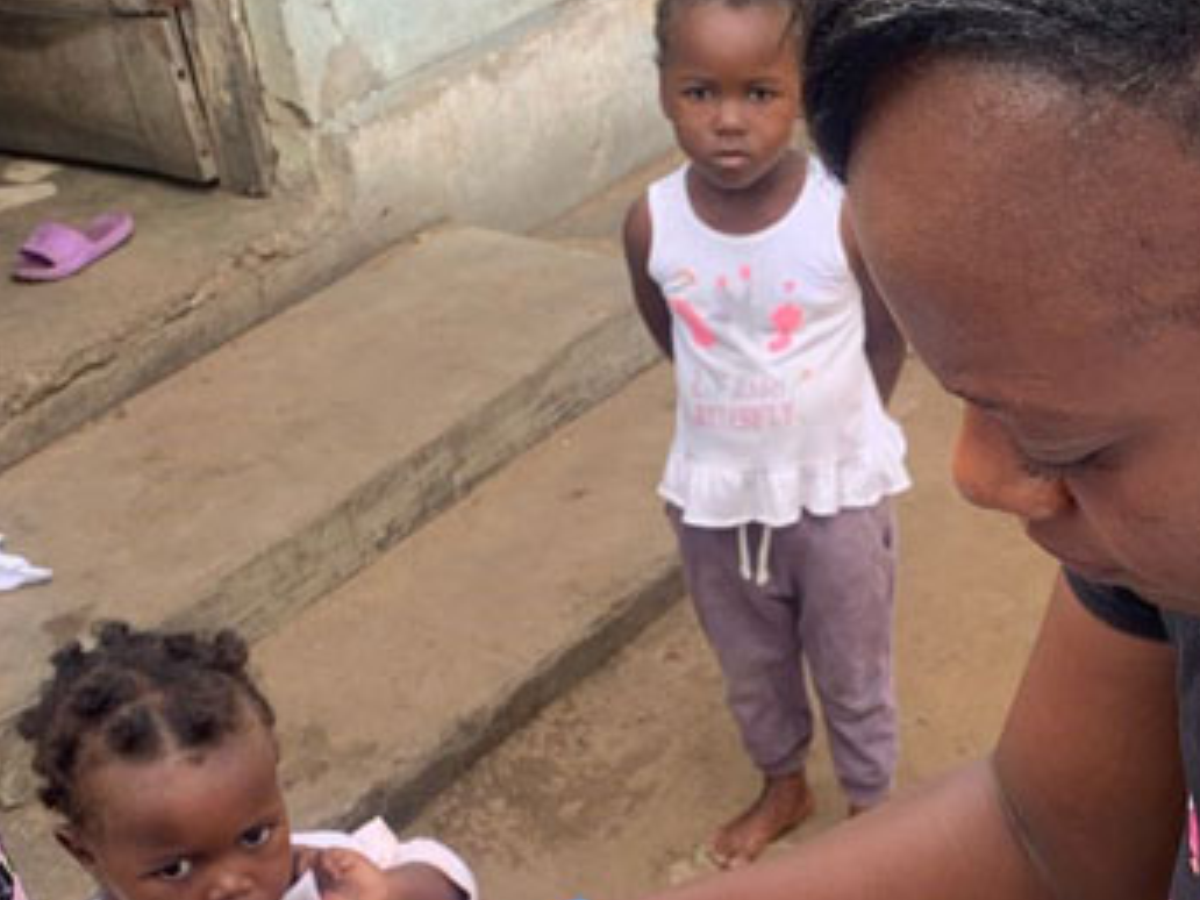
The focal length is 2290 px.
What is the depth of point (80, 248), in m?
5.090
